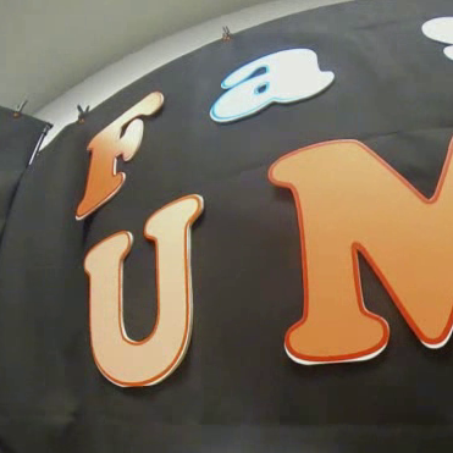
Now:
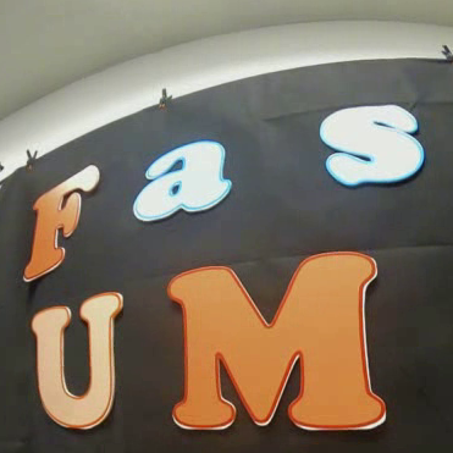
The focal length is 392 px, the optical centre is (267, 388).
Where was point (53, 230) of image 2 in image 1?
[110, 159]
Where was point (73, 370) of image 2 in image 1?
[135, 307]
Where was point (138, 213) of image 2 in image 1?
[217, 116]
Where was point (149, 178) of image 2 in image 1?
[226, 88]
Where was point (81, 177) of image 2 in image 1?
[142, 105]
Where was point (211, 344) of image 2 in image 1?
[343, 233]
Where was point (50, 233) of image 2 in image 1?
[107, 163]
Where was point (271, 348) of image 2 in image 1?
[439, 231]
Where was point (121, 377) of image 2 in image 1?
[201, 301]
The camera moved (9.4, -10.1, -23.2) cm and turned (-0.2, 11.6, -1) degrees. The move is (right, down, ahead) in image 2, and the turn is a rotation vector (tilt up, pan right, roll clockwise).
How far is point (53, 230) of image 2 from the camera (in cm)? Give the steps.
In image 1: (110, 159)
Lens distortion: too large to triangulate
Depth ~ 79.0 cm
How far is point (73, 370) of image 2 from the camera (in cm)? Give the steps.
In image 1: (135, 307)
Lens distortion: too large to triangulate
Depth ~ 73.7 cm
